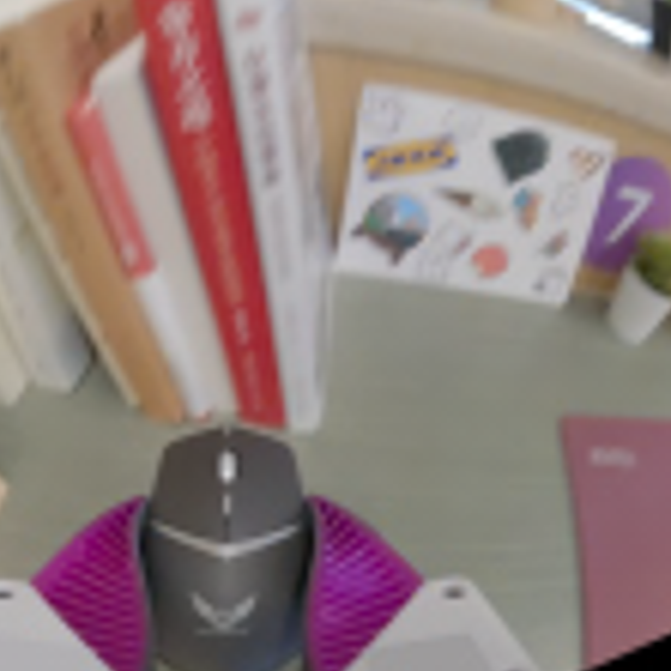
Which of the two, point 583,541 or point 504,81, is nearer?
point 583,541

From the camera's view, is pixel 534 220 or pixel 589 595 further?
pixel 534 220

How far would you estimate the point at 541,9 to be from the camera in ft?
1.10

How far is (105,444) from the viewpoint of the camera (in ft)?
0.95

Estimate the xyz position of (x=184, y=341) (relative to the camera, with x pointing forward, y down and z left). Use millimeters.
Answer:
(264, 3, 77)

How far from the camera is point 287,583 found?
129 mm

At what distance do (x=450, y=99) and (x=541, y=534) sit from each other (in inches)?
11.54

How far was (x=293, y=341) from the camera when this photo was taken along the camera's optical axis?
0.26 m

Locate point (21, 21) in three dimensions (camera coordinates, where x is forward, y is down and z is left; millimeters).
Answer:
(137, -112, 105)

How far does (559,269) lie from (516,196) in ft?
0.27

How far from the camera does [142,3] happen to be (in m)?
0.14

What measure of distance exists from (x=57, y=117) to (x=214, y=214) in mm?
75

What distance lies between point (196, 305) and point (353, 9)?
0.22m

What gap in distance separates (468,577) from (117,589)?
0.747 ft

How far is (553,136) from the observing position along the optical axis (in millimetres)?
358

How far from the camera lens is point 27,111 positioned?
0.16 metres

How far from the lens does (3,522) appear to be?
0.784ft

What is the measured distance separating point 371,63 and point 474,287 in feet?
0.66

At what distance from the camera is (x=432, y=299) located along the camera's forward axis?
1.390ft

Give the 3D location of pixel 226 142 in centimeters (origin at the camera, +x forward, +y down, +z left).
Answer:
(18.6, -7.3, 3.9)

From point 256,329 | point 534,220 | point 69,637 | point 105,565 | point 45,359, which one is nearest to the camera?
point 69,637

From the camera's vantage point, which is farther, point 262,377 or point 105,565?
point 262,377

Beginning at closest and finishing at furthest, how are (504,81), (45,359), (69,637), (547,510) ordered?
(69,637) → (45,359) → (547,510) → (504,81)
